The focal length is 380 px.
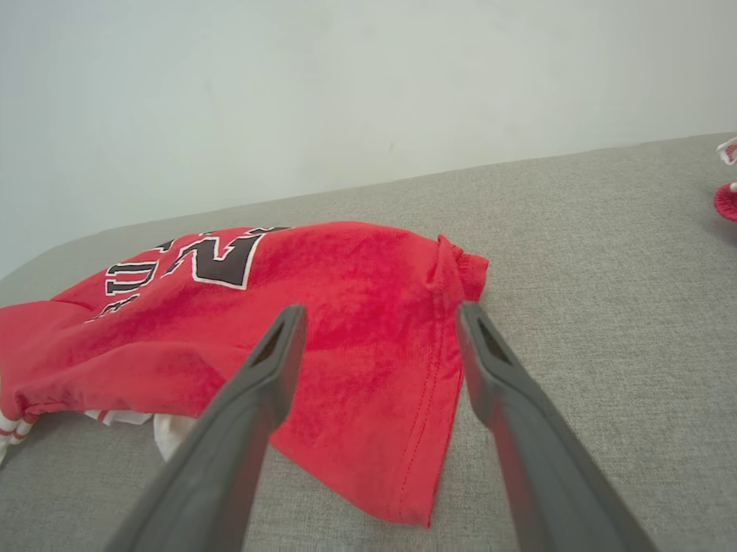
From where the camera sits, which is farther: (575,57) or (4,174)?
(4,174)

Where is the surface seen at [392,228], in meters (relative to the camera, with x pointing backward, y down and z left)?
(-0.230, -0.029, -0.015)

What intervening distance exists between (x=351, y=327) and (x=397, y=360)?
1.25 inches

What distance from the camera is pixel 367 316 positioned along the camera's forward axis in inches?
8.42

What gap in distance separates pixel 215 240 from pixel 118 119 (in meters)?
0.56

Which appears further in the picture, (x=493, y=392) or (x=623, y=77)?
(x=623, y=77)

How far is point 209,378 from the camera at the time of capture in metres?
0.19

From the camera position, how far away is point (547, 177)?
0.35m

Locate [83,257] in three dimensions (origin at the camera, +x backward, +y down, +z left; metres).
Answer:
(-0.479, -0.022, 0.350)

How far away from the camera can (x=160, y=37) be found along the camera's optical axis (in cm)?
58.0

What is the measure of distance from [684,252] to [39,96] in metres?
0.93

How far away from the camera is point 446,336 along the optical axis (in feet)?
0.65

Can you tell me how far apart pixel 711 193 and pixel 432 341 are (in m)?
0.26

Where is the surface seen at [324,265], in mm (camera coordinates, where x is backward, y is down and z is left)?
(-235, -6, 27)

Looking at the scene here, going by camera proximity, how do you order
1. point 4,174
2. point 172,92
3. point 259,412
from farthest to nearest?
point 4,174, point 172,92, point 259,412

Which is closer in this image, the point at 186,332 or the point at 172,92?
the point at 186,332

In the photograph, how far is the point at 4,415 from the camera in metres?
0.23

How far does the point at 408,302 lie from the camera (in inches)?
8.02

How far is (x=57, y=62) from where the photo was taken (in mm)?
632

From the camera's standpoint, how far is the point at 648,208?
0.27m

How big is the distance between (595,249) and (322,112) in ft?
1.55

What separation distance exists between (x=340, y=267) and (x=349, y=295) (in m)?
0.02

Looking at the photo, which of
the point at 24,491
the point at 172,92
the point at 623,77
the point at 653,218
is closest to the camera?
the point at 24,491
